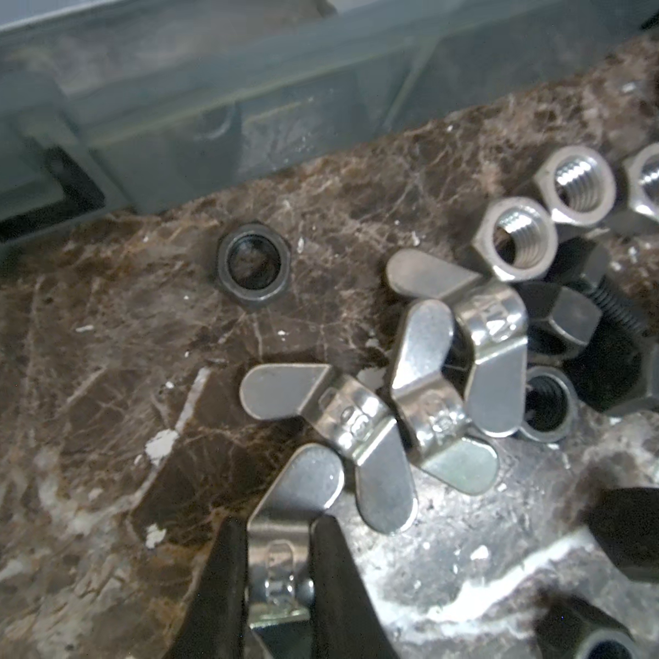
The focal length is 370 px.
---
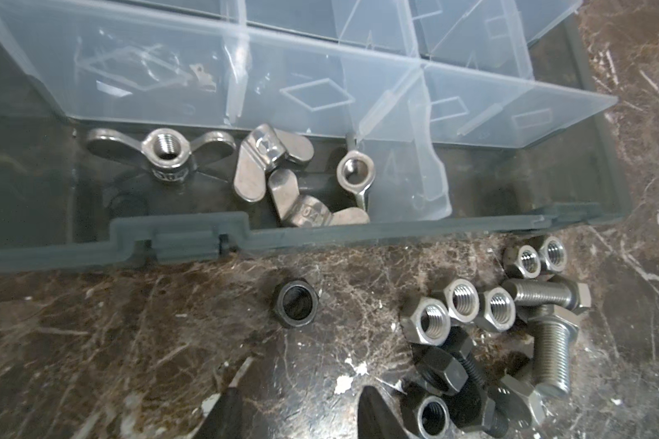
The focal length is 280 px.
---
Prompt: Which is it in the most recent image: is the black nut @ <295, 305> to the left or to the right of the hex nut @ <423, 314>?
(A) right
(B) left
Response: (B)

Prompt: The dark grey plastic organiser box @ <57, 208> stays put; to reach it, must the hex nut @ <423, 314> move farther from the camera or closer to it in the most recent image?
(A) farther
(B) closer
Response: (B)

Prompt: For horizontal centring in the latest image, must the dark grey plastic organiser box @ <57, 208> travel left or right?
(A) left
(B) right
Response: (B)

